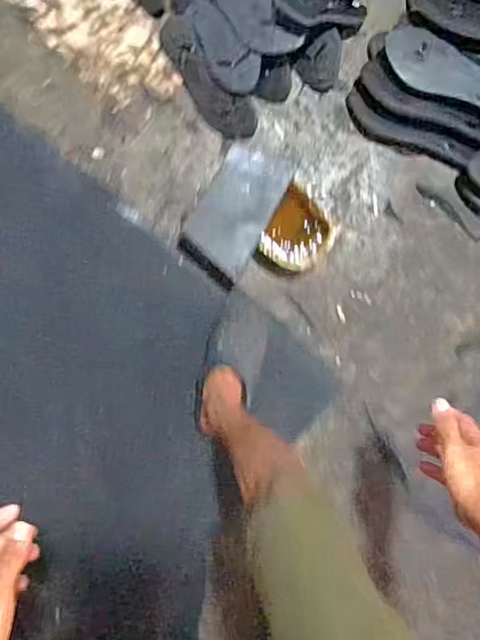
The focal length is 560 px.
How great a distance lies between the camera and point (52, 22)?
3.260 ft

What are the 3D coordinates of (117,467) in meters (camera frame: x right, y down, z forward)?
(-0.258, 0.309, 1.176)

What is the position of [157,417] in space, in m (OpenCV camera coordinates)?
(-0.171, 0.201, 1.156)

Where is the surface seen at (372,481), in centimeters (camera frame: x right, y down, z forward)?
(26.3, 32.0, 111.2)

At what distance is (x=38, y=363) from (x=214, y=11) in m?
0.77

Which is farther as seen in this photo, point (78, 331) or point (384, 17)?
point (78, 331)

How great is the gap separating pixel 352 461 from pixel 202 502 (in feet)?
1.02

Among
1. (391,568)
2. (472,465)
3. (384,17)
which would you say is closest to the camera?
(472,465)

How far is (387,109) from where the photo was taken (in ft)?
3.20

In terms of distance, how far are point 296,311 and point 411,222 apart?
265mm

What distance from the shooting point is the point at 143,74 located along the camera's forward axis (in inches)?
39.59

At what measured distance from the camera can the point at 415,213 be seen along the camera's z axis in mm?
1019

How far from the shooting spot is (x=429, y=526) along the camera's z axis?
104.7 cm

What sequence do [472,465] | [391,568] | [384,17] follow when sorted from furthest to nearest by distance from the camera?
1. [391,568]
2. [384,17]
3. [472,465]

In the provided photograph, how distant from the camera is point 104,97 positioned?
39.87 inches

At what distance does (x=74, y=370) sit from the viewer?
3.906 feet

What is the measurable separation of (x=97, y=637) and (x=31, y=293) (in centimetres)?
70.0

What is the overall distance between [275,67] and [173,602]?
1.02m

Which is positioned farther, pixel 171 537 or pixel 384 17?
pixel 171 537

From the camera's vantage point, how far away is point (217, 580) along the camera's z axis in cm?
109.8

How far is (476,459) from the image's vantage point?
1.918 feet

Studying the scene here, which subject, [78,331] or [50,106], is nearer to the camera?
[50,106]

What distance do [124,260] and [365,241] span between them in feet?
1.53
